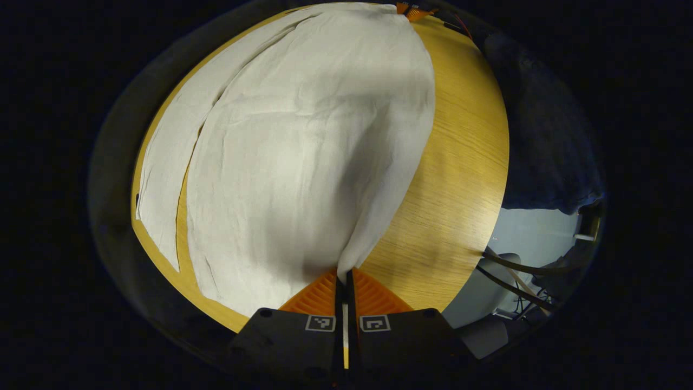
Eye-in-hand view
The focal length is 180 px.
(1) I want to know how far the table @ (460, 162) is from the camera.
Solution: Approximately 0.122 meters
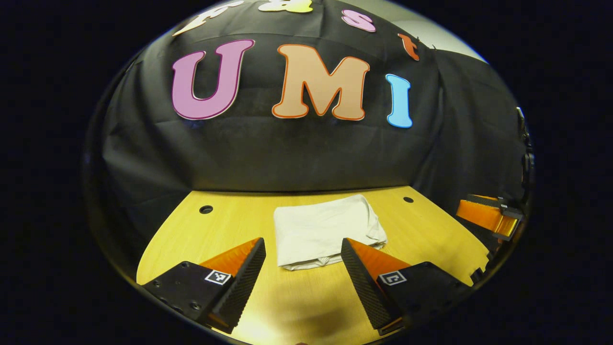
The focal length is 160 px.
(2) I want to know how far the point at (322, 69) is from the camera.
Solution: Approximately 0.354 meters
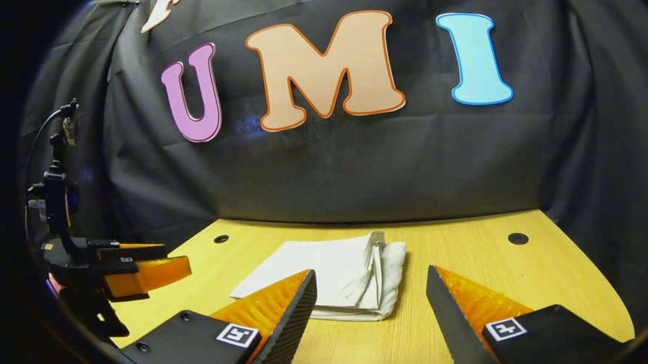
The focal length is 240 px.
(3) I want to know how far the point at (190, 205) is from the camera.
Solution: Approximately 0.763 meters
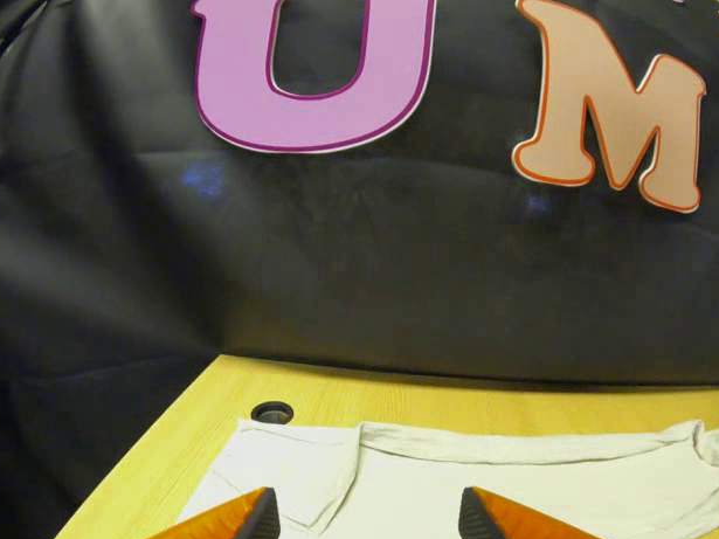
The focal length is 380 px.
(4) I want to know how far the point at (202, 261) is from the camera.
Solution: Approximately 0.459 meters
